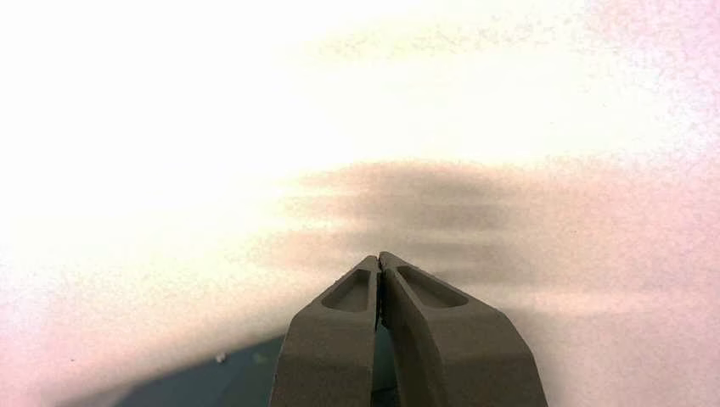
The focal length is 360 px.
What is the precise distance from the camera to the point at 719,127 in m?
0.15
